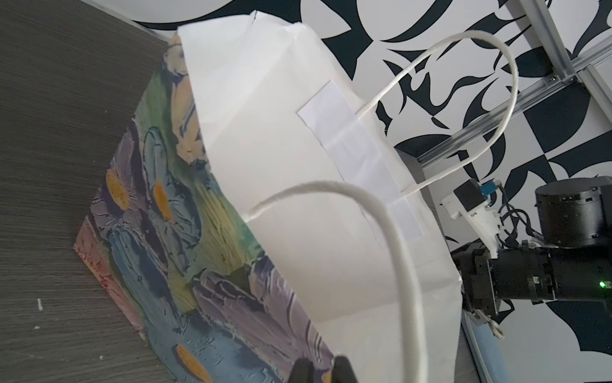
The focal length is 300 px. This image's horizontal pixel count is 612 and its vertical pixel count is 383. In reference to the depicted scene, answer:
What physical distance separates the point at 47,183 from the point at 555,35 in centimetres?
89.3

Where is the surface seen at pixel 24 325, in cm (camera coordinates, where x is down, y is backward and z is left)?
(10.7, -25.8, 23.8)

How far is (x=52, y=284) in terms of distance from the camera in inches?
11.08

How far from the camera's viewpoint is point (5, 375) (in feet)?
0.787

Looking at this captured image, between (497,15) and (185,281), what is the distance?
727mm

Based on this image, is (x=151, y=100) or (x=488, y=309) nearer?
(x=151, y=100)

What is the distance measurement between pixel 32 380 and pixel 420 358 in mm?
323

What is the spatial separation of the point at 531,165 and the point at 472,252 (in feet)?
1.988

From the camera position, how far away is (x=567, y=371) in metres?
0.668

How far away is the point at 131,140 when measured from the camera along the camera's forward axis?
0.557ft

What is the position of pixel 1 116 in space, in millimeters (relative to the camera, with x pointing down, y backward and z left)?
(-69, -318, 304)

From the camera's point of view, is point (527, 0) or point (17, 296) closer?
point (17, 296)

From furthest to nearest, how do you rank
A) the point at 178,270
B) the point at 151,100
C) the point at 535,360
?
the point at 535,360 → the point at 178,270 → the point at 151,100

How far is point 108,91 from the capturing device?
40.1cm

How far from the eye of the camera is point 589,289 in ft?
0.944

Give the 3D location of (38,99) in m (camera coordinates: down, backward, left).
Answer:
(-0.092, -0.346, 0.292)

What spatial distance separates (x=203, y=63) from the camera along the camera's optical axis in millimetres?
171

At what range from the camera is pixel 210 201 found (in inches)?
5.01

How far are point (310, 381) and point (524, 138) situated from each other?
95.0 centimetres

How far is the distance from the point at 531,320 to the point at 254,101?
887mm

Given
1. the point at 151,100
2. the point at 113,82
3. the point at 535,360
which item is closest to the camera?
the point at 151,100

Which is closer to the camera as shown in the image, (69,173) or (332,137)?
(332,137)

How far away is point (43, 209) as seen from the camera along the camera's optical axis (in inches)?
11.91
